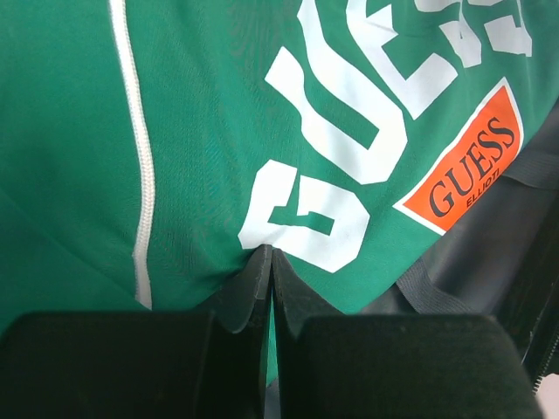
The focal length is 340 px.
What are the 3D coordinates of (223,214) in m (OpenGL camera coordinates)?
(-0.016, 0.000, -0.110)

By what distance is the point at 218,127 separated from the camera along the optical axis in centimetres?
10.3

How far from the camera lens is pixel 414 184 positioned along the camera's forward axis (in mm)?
150

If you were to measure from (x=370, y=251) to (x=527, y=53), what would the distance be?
0.443 feet

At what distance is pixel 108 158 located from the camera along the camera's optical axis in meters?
0.088

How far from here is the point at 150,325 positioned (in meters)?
0.033

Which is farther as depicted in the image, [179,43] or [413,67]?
[413,67]

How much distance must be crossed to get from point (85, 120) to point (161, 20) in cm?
3.2

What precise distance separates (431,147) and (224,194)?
0.098 metres

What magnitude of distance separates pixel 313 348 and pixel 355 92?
122 mm

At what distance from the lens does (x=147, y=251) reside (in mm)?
98

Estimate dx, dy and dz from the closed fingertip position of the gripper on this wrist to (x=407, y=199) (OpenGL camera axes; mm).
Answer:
(60, 24, 0)

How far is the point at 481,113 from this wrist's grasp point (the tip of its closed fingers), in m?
0.123

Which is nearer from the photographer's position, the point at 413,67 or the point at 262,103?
the point at 262,103

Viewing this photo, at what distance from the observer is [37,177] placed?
83 mm

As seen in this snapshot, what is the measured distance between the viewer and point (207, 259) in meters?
0.110

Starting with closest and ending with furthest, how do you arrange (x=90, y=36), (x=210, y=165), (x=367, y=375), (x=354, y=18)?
1. (x=367, y=375)
2. (x=90, y=36)
3. (x=210, y=165)
4. (x=354, y=18)

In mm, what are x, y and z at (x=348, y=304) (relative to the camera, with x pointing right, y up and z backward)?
(33, -40, -150)

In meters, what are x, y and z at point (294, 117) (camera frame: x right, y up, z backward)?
(0.008, 0.034, -0.122)

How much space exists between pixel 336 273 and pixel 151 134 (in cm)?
9.1

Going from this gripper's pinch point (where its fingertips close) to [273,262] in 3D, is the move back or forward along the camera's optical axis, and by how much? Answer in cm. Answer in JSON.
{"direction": "back", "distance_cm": 2.8}

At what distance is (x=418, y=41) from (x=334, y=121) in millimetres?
56

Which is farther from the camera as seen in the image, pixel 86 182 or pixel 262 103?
pixel 262 103

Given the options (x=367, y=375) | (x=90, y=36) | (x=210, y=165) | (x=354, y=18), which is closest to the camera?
(x=367, y=375)

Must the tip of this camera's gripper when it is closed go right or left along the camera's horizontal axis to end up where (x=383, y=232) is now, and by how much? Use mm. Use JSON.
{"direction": "right", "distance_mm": 49}

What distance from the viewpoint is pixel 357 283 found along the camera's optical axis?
14.9 centimetres

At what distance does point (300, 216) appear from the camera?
134mm
